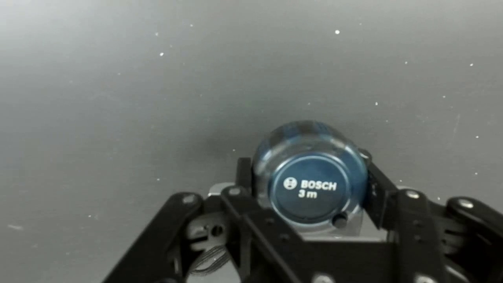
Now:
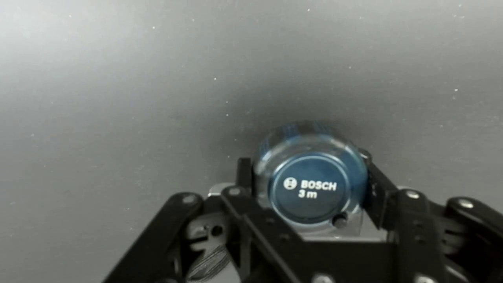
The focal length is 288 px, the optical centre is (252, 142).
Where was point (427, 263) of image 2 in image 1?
on the gripper
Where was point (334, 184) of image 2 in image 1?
moved
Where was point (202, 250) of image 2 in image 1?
on the gripper
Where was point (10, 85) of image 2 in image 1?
out of view
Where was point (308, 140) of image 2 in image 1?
moved
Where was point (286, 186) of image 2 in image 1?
moved
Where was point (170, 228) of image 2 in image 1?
on the gripper
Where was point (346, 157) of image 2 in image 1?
moved
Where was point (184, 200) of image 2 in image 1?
on the gripper
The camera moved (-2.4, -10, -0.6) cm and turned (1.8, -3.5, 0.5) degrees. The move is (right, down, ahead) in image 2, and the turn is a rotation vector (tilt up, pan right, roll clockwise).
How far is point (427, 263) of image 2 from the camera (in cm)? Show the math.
In image 1: it moves with the camera, so can't triangulate
Estimated depth ≈ 7.6 cm
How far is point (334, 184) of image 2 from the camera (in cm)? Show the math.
In image 1: it moved, so can't triangulate
Estimated depth ≈ 14.4 cm
